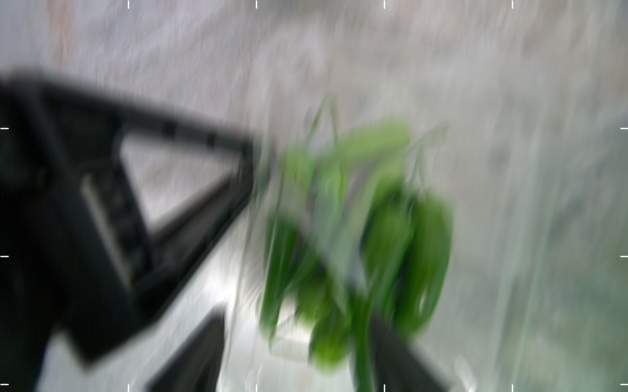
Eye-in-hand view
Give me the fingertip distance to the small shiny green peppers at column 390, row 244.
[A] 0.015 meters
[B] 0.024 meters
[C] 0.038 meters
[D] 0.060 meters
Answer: D
